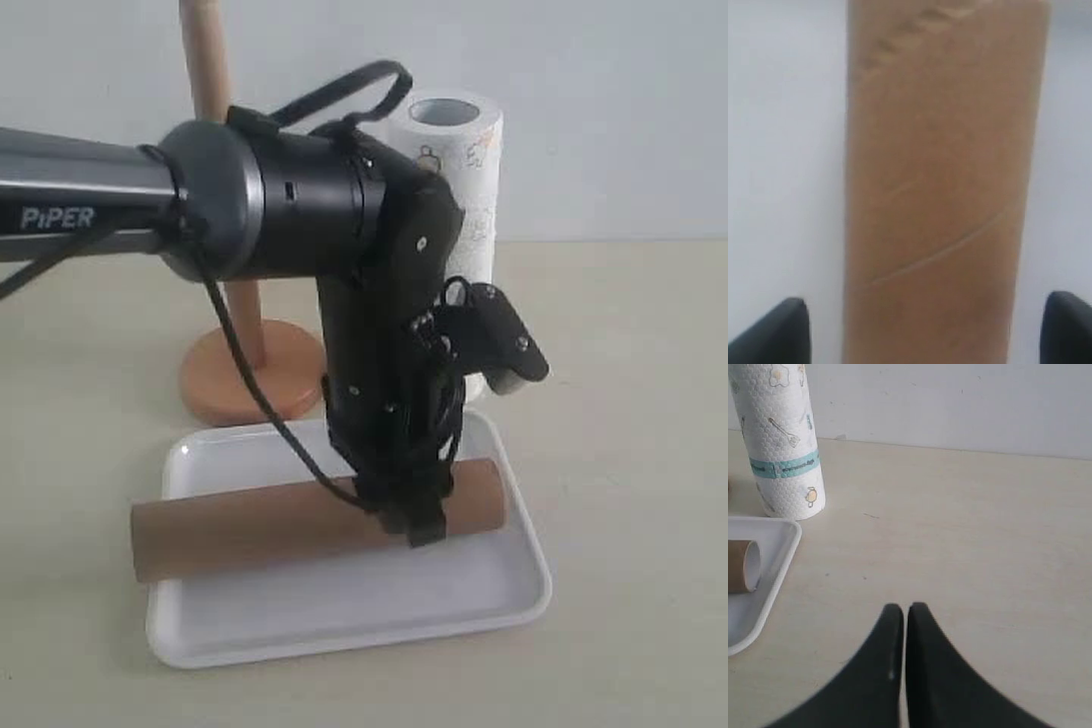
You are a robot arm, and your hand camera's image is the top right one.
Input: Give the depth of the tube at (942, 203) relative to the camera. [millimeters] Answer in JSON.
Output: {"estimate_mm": 110}
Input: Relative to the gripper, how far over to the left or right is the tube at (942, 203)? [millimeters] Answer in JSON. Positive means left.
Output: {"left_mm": -2}
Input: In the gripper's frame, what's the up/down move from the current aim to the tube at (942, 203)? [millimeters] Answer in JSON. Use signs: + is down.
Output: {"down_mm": -37}
